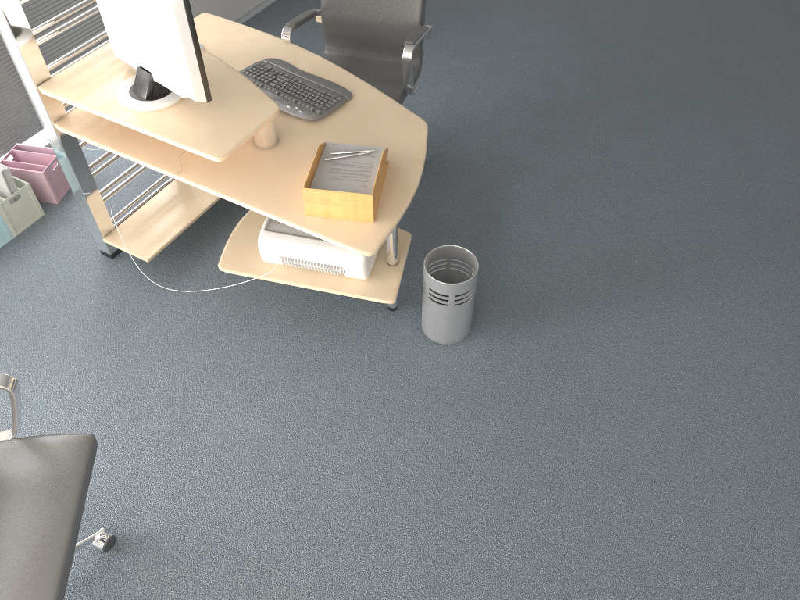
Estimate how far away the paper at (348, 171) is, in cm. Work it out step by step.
Endpoints: (310, 187), (385, 148)
True size ≈ 28.0 cm
Size in the image = sqrt((385 - 310)^2 + (187 - 148)^2) = 85 px
Focal length ≈ 690 px
Distance = focal length * true size / size in the image = 690 * 28.0 / 85 = 227.3 cm
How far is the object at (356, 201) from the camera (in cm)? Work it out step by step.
Endpoints: (304, 199), (386, 174)
True size ≈ 29.0 cm
Size in the image = sqrt((386 - 304)^2 + (199 - 174)^2) = 86 px
Distance = focal length * true size / size in the image = 690 * 29.0 / 86 = 232.7 cm
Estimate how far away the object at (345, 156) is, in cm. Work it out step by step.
Endpoints: (323, 158), (374, 150)
True size ≈ 17.5 cm
Size in the image = sqrt((374 - 323)^2 + (158 - 150)^2) = 52 px
Distance = focal length * true size / size in the image = 690 * 17.5 / 52 = 232.2 cm
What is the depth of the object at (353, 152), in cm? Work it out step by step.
Endpoints: (330, 154), (376, 151)
True size ≈ 15.9 cm
Size in the image = sqrt((376 - 330)^2 + (154 - 151)^2) = 46 px
Distance = focal length * true size / size in the image = 690 * 15.9 / 46 = 238.5 cm
